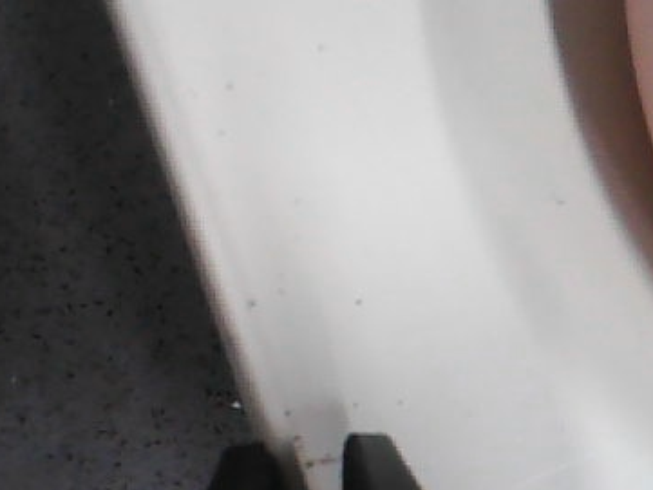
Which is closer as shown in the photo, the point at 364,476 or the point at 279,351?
the point at 364,476

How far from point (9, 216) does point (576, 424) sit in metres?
0.17

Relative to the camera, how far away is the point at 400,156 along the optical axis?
144 millimetres

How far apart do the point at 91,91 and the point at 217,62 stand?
0.15 metres

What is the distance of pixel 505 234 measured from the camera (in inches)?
5.89

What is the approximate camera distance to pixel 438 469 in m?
0.14

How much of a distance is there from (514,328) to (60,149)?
6.55 inches

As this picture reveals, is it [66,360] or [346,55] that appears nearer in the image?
[346,55]

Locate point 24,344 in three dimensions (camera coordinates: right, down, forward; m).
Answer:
(-0.083, 0.027, 0.243)

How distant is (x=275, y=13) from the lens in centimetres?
13.8

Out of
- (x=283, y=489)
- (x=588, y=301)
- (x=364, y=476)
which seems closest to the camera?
(x=364, y=476)

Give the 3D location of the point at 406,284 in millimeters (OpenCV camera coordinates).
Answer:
(13, 6, 141)

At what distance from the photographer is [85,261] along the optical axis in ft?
0.84

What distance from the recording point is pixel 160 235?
265 mm

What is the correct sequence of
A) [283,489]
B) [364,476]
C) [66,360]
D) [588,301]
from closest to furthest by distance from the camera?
[364,476], [283,489], [588,301], [66,360]

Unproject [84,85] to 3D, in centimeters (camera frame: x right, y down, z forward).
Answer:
(-7.4, -4.8, 27.4)

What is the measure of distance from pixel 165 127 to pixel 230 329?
3.2cm

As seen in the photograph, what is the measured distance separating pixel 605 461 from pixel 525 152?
0.05m

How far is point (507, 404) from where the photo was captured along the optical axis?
14.6cm

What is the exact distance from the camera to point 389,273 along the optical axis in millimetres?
141

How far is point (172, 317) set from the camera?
0.848 feet

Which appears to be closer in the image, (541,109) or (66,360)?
(541,109)
